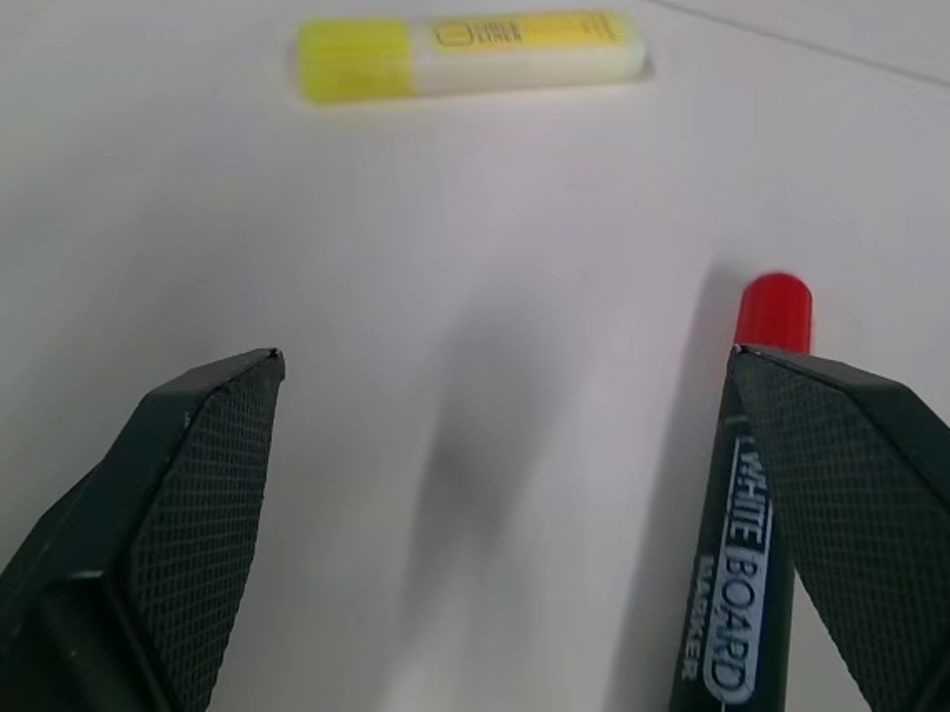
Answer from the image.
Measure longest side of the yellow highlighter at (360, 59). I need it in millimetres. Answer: 110 millimetres end to end.
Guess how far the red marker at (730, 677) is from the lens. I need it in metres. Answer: I'd estimate 0.112 metres.
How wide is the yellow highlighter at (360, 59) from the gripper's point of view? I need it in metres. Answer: It's about 0.023 metres across.
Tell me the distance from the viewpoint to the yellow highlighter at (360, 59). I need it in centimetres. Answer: The depth is 19.5 centimetres.
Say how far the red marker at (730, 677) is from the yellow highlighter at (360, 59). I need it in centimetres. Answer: Straight line: 18.0 centimetres.
